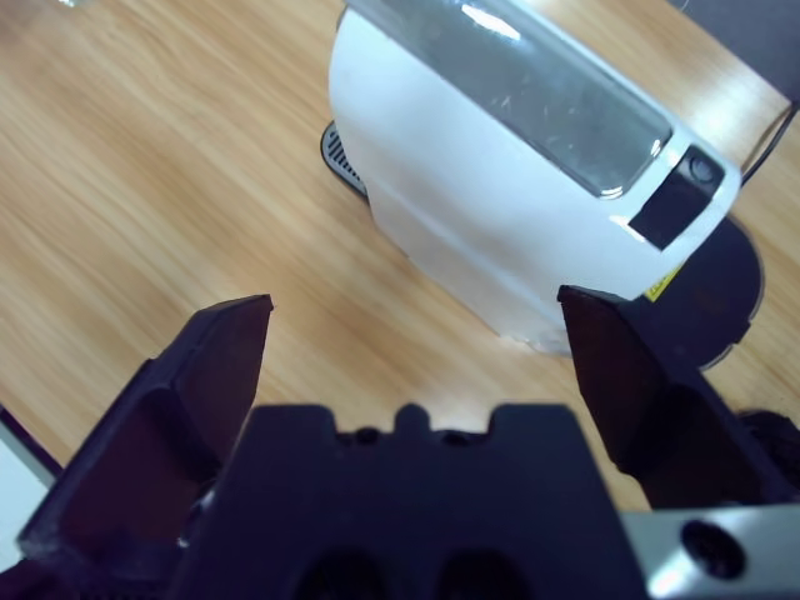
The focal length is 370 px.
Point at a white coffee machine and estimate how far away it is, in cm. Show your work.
Location: (501, 189)
Edges: (339, 27), (657, 281)
Size in the image = sqrt((657 - 339)**2 + (281 - 27)**2) = 407 px
Actual size ~ 18.7 cm
Distance from the camera = focal length * actual size / size in the image = 370 * 18.7 / 407 = 17.0 cm
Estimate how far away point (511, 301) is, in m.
0.26
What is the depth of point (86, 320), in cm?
36.5
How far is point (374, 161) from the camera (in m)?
0.23
